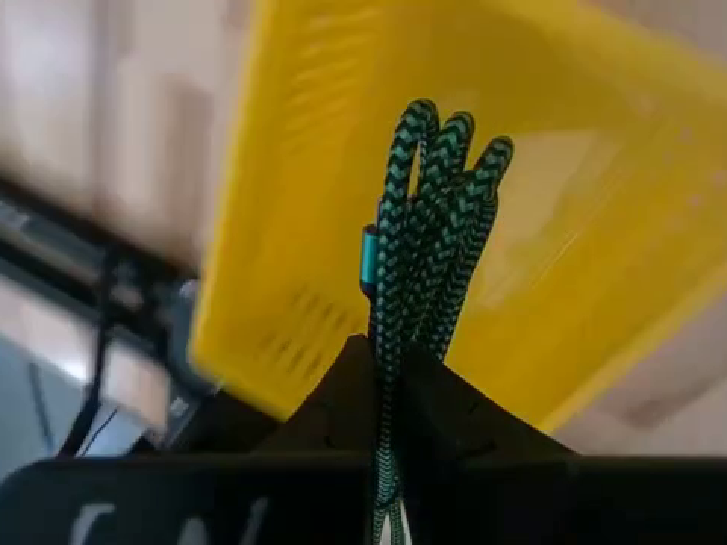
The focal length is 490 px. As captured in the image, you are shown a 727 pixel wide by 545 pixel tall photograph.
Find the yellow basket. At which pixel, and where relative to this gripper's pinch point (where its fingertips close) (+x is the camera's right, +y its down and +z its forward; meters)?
(577, 197), offset (0.070, -0.046, 0.064)

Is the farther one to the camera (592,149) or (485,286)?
(485,286)

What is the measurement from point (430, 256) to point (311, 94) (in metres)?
0.08

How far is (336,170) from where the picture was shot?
19.3 cm

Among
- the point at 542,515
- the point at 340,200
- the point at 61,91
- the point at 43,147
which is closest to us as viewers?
the point at 542,515

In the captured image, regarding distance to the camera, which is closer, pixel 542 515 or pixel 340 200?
pixel 542 515

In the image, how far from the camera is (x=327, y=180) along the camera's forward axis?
0.19 m

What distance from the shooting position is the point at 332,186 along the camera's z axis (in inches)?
7.75

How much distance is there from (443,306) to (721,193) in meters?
0.12

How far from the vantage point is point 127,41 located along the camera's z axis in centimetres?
20.2

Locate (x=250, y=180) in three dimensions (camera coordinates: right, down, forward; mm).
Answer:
(-33, -26, 140)

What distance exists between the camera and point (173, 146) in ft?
0.74

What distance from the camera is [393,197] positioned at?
0.290 feet

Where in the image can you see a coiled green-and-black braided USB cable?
(433, 212)

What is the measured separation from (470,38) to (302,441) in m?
0.14

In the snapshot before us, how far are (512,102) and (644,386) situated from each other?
134 millimetres

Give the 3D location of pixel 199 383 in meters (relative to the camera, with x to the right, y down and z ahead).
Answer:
(-0.094, 0.063, 0.274)

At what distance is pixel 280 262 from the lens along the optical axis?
0.20 metres

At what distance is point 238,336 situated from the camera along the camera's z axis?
0.654 ft
